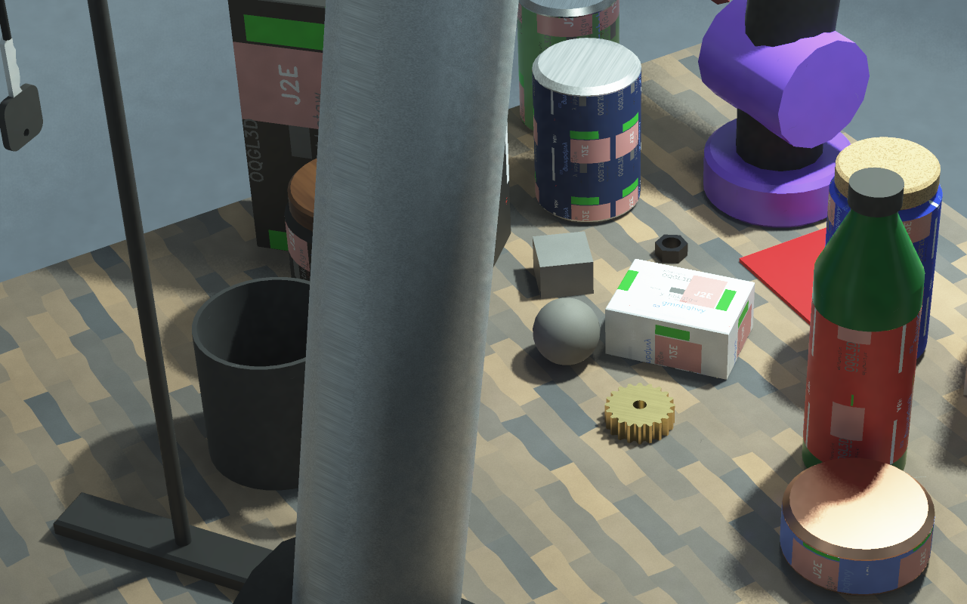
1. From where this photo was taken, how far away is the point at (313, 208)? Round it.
1.4 m
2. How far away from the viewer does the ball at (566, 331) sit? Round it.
1.4 m
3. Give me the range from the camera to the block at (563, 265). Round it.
1.4 m
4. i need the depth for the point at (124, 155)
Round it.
1.1 m
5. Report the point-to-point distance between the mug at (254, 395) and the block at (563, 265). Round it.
0.3 m
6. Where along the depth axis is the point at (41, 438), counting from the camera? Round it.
1.4 m
